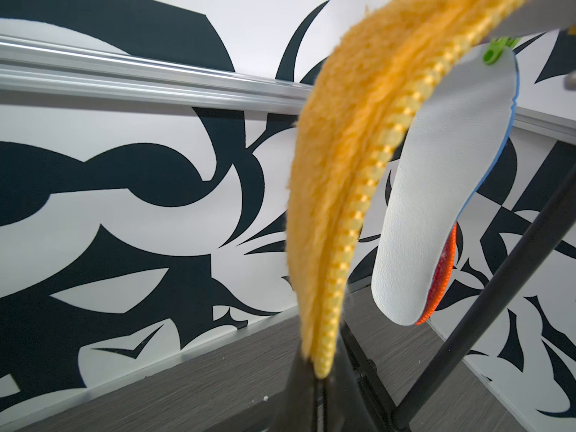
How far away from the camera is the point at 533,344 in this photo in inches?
16.21

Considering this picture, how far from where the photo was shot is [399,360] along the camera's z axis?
1.523 feet

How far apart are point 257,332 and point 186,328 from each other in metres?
0.125

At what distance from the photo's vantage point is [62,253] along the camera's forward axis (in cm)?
30.0

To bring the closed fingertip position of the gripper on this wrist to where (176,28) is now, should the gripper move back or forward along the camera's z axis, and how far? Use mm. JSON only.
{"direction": "forward", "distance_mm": 136}

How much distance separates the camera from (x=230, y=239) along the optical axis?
0.393m

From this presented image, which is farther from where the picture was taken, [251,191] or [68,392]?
[68,392]

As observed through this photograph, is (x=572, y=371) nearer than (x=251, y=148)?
No

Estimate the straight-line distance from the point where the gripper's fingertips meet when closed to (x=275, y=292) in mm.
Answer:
425

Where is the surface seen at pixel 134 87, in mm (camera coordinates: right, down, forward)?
(-130, -104, 222)

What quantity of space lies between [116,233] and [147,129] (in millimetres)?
126

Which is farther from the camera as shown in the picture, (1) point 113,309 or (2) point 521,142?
(2) point 521,142

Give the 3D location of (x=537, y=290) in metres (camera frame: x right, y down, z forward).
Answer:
(0.461, 0.129, 0.396)

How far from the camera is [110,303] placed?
14.01 inches

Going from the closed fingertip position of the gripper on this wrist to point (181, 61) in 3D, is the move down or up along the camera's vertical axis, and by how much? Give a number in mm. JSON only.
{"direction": "up", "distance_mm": 190}

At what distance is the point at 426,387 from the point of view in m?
0.294

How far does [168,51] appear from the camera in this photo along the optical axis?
0.239 m

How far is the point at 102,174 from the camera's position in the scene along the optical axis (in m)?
0.276

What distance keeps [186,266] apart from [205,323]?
0.431 ft

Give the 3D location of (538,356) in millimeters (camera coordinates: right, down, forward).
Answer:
(472, 248, 407)

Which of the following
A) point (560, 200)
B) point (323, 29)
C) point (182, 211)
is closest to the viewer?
point (560, 200)

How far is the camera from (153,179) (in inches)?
11.81

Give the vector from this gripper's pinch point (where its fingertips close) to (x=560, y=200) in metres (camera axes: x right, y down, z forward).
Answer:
(0.203, -0.059, 0.069)

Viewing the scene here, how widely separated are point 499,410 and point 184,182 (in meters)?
0.641

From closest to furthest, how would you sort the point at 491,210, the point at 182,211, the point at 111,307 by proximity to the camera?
the point at 182,211, the point at 111,307, the point at 491,210

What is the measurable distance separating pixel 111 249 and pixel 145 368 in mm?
220

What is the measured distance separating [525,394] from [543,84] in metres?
0.547
